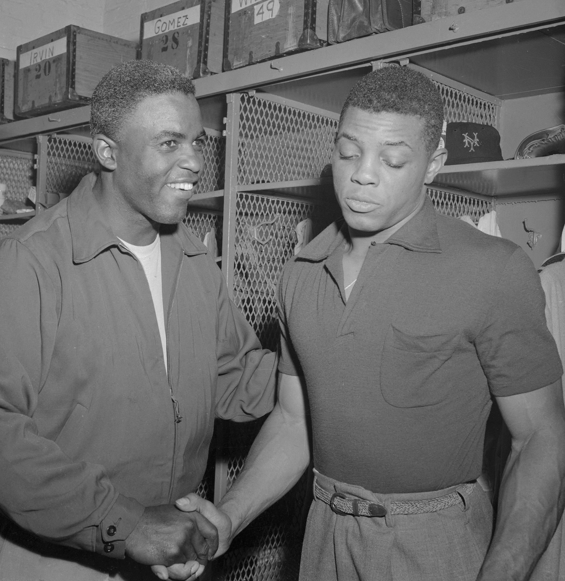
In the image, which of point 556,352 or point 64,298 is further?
point 64,298

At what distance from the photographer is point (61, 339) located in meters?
1.79

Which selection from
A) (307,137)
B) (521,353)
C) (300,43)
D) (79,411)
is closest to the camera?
(521,353)

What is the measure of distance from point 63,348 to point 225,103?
65.3 inches

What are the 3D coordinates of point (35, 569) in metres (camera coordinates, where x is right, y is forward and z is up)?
(-0.72, 1.90, -0.82)

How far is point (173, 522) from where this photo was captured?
5.82ft

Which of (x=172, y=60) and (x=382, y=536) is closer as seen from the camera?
(x=382, y=536)

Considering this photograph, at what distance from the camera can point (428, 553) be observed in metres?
1.54

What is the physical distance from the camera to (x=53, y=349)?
1775 mm

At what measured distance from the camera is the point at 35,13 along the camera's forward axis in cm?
517

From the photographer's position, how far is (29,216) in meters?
4.09

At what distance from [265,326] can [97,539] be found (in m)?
1.57

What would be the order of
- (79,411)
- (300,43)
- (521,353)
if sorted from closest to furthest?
(521,353), (79,411), (300,43)

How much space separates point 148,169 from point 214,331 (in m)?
0.57

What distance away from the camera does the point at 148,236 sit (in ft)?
6.74

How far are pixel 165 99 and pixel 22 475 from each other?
1.14 m

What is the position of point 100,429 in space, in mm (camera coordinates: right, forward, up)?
(-518, 1844, -395)

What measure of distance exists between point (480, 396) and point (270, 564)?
2.05m

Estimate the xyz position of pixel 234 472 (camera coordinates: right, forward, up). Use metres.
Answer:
(-0.23, 3.06, -0.86)

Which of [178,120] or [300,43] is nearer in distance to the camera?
[178,120]

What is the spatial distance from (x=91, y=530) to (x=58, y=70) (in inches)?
115

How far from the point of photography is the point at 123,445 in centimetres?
188

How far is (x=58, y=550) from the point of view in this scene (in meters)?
1.90
